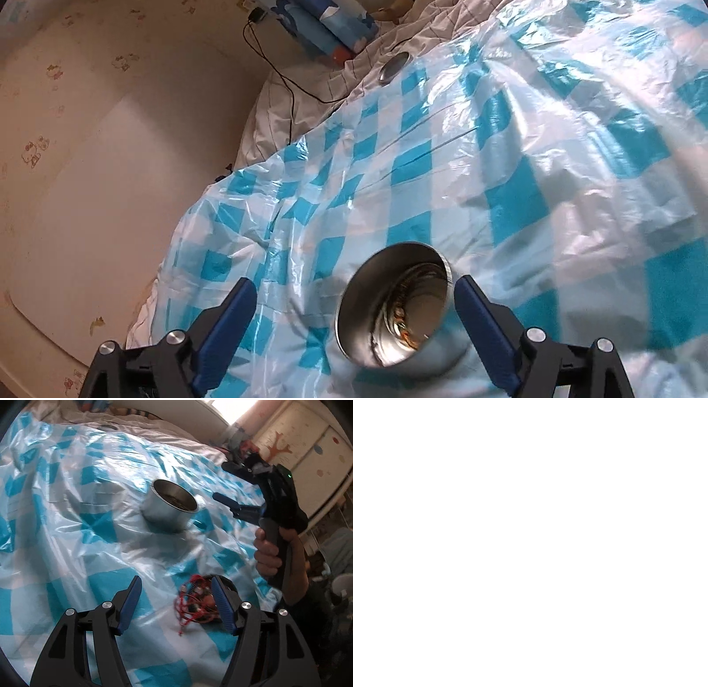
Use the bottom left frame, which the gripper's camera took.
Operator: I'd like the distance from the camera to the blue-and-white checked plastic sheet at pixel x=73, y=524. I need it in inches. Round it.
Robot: 6 inches
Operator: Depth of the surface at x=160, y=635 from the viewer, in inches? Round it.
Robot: 4 inches
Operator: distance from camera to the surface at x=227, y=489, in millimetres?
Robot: 559 millimetres
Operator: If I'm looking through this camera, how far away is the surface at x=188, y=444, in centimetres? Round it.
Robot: 67 centimetres
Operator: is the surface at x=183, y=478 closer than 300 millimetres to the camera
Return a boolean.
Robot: false
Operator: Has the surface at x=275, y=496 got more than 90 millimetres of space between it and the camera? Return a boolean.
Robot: true
